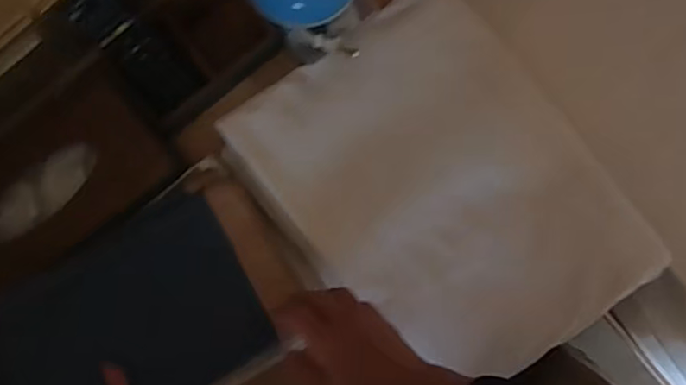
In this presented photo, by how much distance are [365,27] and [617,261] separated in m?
0.325

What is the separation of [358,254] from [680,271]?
1.215 ft

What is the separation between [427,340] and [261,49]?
0.332 meters

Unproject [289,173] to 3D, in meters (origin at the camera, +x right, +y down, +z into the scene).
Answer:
(-0.051, -0.018, 0.532)

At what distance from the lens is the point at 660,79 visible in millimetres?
632

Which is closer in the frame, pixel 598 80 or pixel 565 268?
pixel 565 268

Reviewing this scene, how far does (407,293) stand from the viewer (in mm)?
535

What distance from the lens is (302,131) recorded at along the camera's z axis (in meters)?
0.533

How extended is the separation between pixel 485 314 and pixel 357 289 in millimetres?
122

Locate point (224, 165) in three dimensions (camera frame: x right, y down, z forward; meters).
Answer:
(-0.120, -0.027, 0.573)

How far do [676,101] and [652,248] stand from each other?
18.8cm

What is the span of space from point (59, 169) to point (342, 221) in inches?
11.33

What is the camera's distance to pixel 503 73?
1.813ft

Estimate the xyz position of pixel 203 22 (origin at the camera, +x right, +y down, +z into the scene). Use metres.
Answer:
(-0.135, -0.164, 0.548)

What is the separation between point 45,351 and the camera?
0.578 m

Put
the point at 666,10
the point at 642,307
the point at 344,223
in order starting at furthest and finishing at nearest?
the point at 642,307 → the point at 666,10 → the point at 344,223

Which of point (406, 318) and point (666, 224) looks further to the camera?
point (666, 224)

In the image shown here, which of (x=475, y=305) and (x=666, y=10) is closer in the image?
(x=475, y=305)

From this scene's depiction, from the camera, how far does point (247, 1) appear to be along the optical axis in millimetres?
559

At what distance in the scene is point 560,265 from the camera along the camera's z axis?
1.769 feet

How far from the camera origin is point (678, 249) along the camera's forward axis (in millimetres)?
637

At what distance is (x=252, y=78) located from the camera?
595mm

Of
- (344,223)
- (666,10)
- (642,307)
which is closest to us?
(344,223)
